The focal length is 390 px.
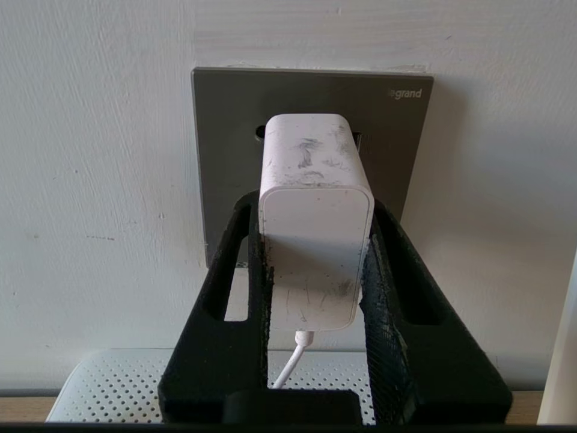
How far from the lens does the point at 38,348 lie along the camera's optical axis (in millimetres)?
216

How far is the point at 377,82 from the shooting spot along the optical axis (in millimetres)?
148

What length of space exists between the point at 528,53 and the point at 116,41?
0.524 ft

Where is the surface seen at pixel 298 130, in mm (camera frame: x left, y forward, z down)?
(-3, 124, -27)

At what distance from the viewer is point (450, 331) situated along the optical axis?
7.7 centimetres

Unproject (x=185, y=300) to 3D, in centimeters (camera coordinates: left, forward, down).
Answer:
(5.6, 20.9, 4.5)

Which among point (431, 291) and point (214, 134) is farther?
point (214, 134)

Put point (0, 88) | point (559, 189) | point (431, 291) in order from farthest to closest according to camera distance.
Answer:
point (559, 189) → point (0, 88) → point (431, 291)

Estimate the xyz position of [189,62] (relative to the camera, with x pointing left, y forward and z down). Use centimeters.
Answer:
(3.9, 15.1, -5.9)

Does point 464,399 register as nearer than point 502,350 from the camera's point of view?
Yes

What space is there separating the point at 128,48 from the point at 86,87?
0.079 feet

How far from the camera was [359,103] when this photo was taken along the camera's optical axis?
152mm

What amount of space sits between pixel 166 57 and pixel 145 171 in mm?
50

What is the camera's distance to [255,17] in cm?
14.5

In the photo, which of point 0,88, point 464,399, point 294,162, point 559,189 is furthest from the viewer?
point 559,189

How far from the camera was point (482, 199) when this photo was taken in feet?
0.612

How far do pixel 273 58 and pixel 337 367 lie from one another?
0.540ft

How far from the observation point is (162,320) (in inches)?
8.48

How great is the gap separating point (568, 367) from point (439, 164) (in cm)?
9.3

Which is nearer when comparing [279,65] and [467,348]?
[467,348]

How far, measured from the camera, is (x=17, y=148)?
0.162m

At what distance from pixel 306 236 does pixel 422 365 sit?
0.046m

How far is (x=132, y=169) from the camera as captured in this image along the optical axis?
0.560ft
